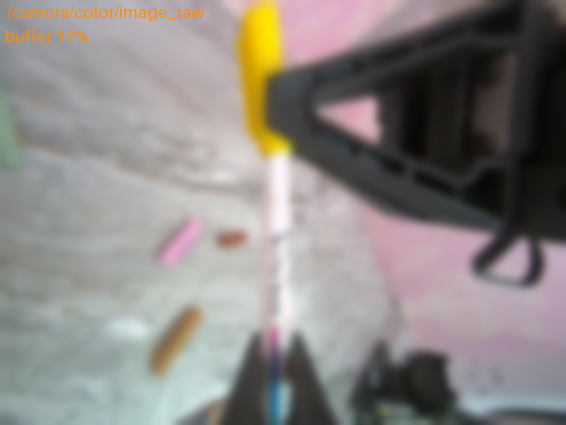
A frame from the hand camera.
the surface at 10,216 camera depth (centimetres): 16.3
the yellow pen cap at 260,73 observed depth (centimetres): 7.4
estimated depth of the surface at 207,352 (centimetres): 24.5
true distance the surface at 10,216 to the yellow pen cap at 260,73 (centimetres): 21.0
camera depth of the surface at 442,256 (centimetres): 67.7
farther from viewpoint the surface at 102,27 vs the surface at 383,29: surface at 383,29
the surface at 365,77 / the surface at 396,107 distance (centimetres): 3.5
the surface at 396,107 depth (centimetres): 10.2
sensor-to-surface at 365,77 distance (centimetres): 7.5
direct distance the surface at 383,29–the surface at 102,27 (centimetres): 71.8
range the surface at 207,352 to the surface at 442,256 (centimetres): 67.8
